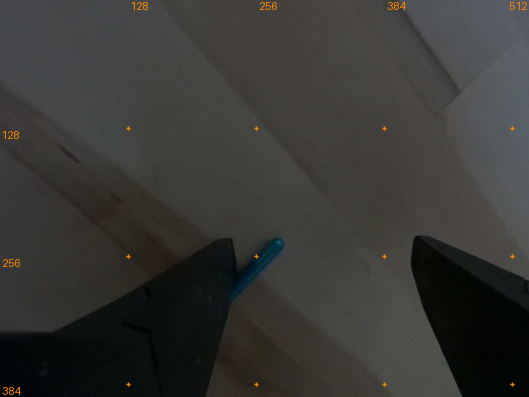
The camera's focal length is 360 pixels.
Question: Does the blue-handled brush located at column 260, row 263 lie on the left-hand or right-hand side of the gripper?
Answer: left

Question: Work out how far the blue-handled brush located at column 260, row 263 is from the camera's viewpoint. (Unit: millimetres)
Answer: 106 millimetres

